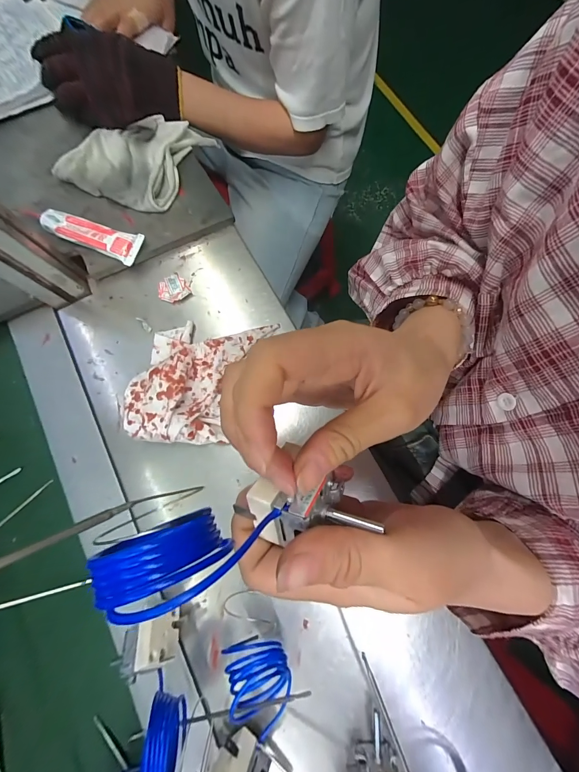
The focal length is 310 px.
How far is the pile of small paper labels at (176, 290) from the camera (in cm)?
35.0
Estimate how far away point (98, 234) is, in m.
0.336
